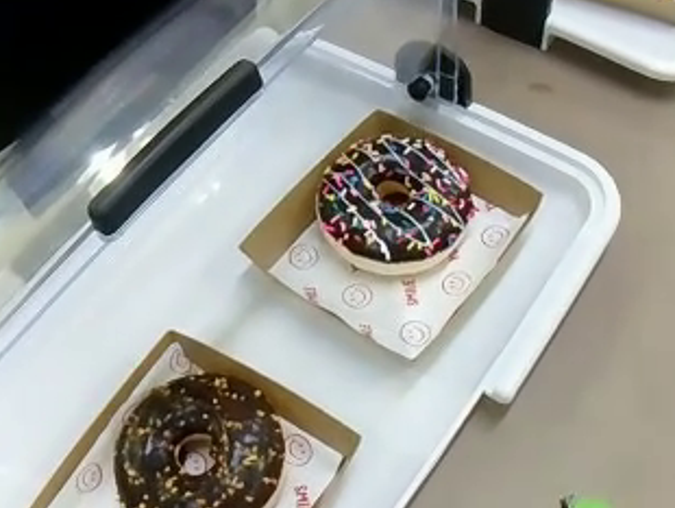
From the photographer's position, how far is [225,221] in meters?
0.513

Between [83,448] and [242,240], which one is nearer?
[83,448]

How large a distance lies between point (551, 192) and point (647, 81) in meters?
0.157

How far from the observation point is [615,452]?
419 millimetres

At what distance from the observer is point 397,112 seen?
0.539m

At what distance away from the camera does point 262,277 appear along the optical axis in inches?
19.20

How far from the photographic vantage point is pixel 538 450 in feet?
1.388

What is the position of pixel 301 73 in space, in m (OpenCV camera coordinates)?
(-0.026, -0.134, 0.573)

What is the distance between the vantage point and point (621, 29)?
0.586 metres

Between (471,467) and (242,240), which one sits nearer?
(471,467)

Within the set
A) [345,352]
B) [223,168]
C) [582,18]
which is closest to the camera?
[345,352]

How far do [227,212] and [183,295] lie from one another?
6.5 cm

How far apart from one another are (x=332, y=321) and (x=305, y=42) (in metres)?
0.177

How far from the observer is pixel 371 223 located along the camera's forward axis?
46.0 centimetres

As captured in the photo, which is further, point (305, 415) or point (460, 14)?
point (460, 14)

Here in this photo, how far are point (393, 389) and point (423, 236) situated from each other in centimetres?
9.0

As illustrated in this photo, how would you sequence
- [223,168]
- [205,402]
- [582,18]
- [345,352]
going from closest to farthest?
1. [205,402]
2. [345,352]
3. [223,168]
4. [582,18]

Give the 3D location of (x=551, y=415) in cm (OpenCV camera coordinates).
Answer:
(12.3, 9.1, 43.4)

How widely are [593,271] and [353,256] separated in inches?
6.08

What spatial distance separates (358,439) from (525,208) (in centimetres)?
18.4

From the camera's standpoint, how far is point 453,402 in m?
0.426

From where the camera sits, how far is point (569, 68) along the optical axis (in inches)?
22.92

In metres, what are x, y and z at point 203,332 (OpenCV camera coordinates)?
(-0.081, 0.047, 0.469)
